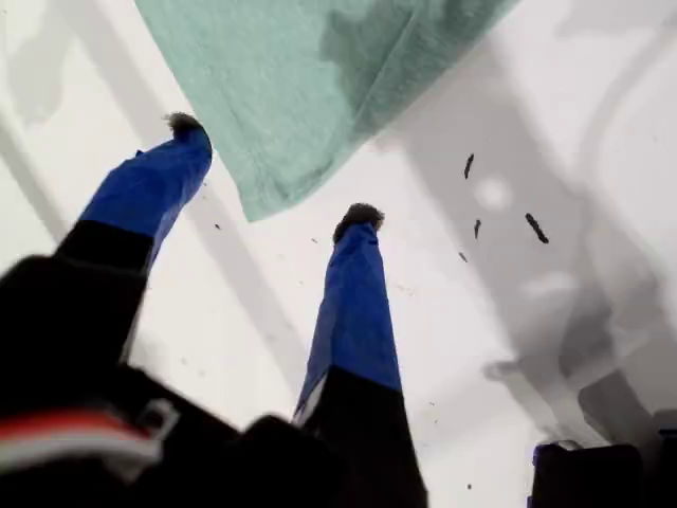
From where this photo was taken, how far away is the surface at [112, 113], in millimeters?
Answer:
328 mm.
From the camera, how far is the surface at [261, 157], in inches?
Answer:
11.5 in.
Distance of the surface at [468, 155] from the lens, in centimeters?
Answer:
23.5 cm.
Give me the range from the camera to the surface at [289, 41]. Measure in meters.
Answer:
0.250 m.
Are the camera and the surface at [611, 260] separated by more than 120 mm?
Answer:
Yes.
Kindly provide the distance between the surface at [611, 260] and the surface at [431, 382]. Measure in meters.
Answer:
0.124 m.
